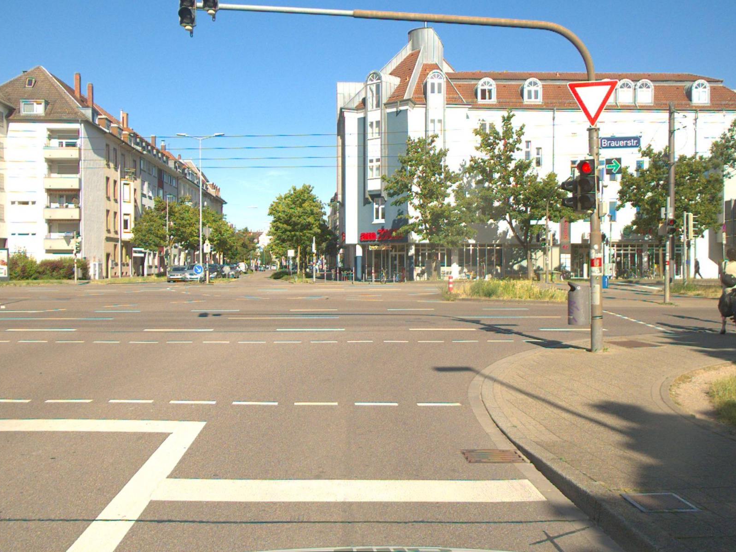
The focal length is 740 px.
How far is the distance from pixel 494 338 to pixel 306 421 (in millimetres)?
8096

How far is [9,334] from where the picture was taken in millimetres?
15698

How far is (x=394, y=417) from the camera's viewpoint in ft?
25.4

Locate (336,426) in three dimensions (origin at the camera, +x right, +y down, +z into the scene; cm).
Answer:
(-31, 140, 726)

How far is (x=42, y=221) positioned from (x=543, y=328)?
6089cm

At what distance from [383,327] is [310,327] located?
1.70 m

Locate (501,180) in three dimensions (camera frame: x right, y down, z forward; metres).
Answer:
(10.22, -7.04, 57.23)

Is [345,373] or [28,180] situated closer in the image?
[345,373]

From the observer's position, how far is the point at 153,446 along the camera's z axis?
637 cm

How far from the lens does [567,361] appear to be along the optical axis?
1150cm

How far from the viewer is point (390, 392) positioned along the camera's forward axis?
9.29 meters

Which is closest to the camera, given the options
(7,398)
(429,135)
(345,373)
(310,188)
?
(7,398)

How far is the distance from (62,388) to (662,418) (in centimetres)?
689

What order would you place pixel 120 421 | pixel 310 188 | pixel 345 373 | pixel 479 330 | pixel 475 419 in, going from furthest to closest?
pixel 310 188, pixel 479 330, pixel 345 373, pixel 475 419, pixel 120 421

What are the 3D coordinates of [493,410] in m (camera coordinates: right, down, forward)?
(1.38, 1.40, 8.21)

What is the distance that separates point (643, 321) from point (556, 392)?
35.3ft

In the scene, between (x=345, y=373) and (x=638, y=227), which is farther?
(x=638, y=227)

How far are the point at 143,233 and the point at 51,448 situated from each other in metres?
70.1

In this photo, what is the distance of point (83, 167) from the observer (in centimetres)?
6735

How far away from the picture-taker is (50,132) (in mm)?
67895

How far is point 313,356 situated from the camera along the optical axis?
12340mm

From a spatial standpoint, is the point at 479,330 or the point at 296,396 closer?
the point at 296,396

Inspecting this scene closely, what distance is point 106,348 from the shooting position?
13.2 meters
